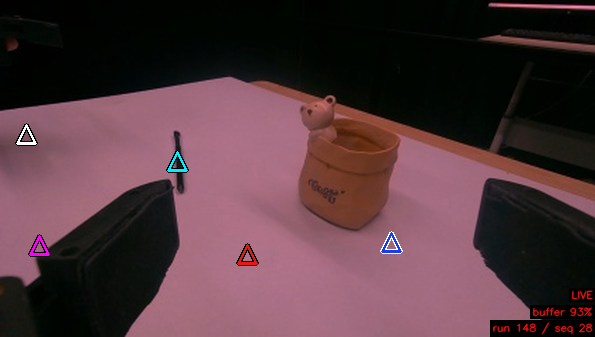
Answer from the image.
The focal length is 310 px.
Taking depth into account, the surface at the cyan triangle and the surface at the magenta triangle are 148 mm apart.
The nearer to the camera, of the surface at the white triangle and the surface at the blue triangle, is the surface at the blue triangle.
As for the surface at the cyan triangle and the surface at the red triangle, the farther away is the surface at the cyan triangle.
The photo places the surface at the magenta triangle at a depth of 238 mm.
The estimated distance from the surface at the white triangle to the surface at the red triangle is 384 mm.
